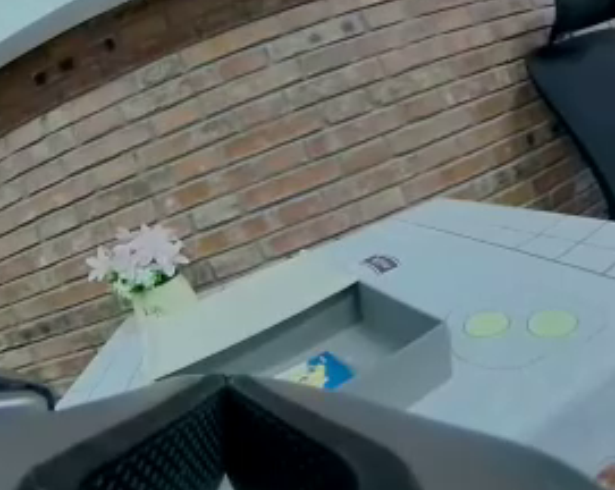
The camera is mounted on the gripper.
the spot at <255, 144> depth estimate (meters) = 0.743
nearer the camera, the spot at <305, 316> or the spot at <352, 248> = spot at <305, 316>
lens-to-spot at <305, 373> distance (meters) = 0.319
